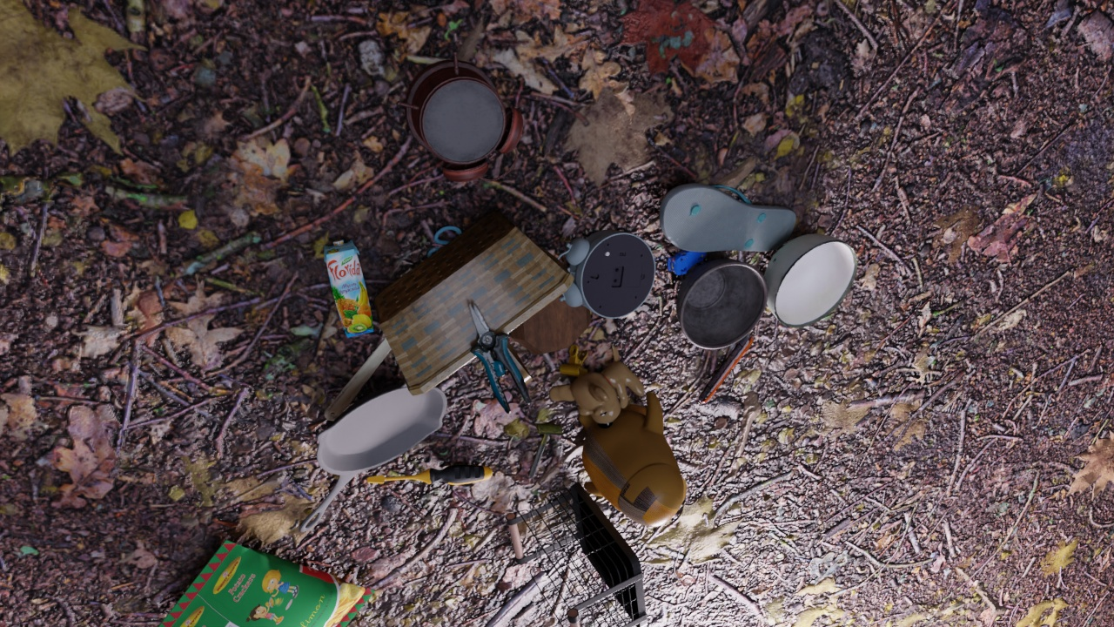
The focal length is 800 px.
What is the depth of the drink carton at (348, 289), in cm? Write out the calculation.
Edge pixels: (338, 241), (359, 335)
Physical size across the view ≈ 12.5 cm
Apparent size = sqrt((359 - 338)^2 + (335 - 241)^2) = 96 px
Distance = focal length * physical size / apparent size = 800 * 12.5 / 96 = 104.2 cm
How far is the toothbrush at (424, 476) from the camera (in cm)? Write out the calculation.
Edge pixels: (370, 476), (492, 476)
Physical size across the view ≈ 18.6 cm
Apparent size = 492 - 370 = 122 px
Distance = focal length * physical size / apparent size = 800 * 18.6 / 122 = 122.0 cm
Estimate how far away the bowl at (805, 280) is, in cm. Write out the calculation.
Edge pixels: (810, 233), (810, 324)
Physical size across the view ≈ 14.0 cm
Apparent size = 324 - 233 = 91 px
Distance = focal length * physical size / apparent size = 800 * 14.0 / 91 = 123.1 cm
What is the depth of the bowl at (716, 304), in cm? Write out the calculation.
Edge pixels: (719, 259), (719, 349)
Physical size across the view ≈ 13.7 cm
Apparent size = 349 - 259 = 90 px
Distance = focal length * physical size / apparent size = 800 * 13.7 / 90 = 121.8 cm
